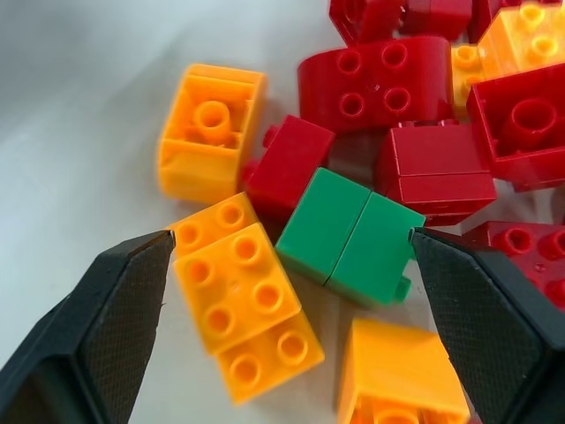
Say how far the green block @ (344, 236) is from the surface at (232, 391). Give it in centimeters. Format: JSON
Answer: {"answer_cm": 5.4}
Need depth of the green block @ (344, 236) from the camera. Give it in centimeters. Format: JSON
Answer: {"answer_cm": 10.3}
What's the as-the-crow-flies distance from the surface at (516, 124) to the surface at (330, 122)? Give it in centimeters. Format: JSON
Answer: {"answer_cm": 5.6}
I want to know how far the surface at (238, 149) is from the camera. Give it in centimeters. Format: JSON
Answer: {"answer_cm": 11.7}
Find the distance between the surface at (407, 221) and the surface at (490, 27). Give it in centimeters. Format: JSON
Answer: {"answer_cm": 7.9}
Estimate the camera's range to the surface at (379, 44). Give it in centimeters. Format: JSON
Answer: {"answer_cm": 11.4}
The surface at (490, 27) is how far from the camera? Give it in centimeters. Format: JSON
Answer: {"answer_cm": 12.1}
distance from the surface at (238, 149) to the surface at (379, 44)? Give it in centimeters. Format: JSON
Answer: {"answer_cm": 5.8}
